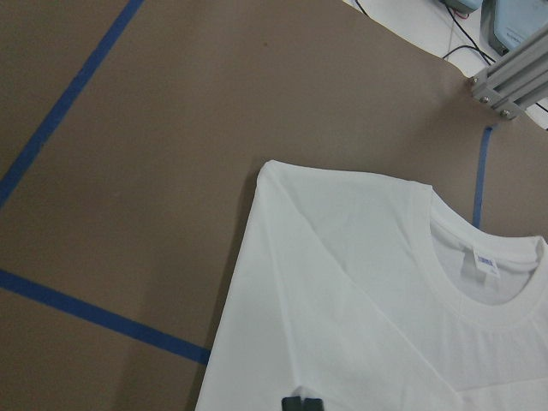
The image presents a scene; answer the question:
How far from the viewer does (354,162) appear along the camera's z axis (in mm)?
389

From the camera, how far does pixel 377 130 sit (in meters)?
0.413

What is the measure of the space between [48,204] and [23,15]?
16.0cm

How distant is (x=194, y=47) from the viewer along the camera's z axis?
36.4cm

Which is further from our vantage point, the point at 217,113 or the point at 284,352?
the point at 217,113

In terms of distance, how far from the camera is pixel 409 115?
0.438 metres

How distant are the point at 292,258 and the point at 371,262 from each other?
78 mm

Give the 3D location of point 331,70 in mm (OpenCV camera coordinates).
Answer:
(60, -144, 417)

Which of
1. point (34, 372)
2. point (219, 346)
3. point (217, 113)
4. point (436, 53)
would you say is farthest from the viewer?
point (436, 53)

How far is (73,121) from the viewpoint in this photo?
302 millimetres

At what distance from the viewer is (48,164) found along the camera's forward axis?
285 millimetres

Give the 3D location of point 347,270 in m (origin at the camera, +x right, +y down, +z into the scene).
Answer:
(0.064, 0.054, 0.348)

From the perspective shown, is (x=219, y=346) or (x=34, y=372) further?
(x=219, y=346)

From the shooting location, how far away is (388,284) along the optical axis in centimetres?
35.8

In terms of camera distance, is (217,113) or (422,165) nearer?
(217,113)

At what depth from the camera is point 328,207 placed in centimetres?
36.1

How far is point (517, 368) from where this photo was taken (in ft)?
1.247

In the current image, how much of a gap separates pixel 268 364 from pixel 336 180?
0.174m

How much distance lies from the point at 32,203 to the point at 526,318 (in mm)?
459

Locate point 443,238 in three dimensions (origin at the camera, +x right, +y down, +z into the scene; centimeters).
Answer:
(16.9, 3.1, 39.9)

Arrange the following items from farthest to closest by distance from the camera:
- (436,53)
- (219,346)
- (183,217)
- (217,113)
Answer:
1. (436,53)
2. (217,113)
3. (183,217)
4. (219,346)

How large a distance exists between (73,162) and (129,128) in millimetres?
50

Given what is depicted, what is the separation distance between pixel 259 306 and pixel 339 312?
0.071 meters
